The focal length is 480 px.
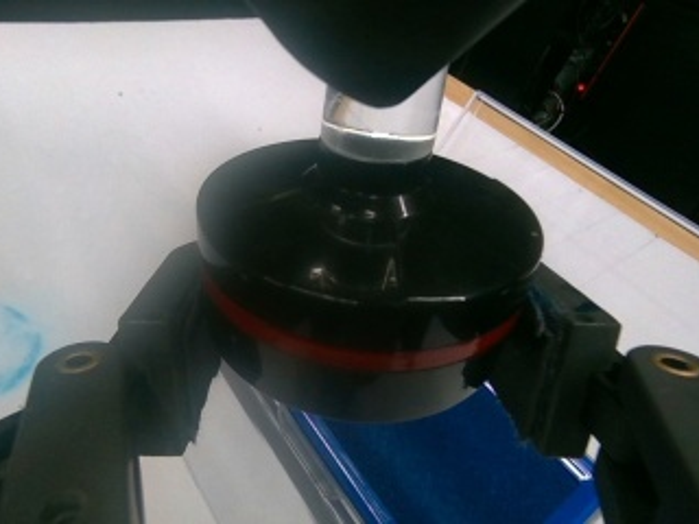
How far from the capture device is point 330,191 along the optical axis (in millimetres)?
82

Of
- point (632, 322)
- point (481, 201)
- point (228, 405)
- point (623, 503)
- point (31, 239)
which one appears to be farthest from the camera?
point (632, 322)

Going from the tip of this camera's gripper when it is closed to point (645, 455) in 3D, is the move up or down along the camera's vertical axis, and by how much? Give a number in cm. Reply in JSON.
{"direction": "down", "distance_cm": 1.7}

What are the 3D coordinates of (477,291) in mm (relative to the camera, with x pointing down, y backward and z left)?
(4, -72, -19)

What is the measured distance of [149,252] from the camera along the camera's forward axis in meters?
0.213

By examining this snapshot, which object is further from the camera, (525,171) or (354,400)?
(525,171)

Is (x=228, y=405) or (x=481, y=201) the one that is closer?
(x=481, y=201)

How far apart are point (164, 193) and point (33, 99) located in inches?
4.79

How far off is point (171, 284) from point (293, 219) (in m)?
0.024

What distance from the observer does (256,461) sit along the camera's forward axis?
6.23 inches

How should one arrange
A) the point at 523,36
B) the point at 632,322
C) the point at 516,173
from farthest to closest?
the point at 523,36
the point at 516,173
the point at 632,322

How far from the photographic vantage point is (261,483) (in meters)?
0.153

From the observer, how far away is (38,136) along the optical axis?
25.3 centimetres

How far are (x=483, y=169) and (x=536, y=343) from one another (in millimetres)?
291

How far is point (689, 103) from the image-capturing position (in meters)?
1.448

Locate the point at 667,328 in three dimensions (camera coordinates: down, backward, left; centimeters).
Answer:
(3.6, -27.0, -17.0)

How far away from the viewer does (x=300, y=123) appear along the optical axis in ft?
1.106

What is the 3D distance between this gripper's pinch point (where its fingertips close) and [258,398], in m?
0.082

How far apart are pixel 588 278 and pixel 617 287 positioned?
0.017 metres

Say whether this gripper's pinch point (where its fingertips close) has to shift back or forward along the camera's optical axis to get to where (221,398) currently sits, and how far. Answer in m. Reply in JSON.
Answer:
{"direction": "forward", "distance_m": 0.058}

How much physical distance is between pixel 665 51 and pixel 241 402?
1776 millimetres

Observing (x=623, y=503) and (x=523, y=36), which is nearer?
(x=623, y=503)

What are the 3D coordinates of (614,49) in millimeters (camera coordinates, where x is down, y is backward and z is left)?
(-694, -1617, -859)

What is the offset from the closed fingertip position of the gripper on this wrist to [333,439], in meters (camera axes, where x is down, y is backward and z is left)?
(0.052, -0.043, 0.004)

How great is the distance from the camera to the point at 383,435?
16.2 cm

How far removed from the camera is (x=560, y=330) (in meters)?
0.078

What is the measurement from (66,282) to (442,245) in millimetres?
174
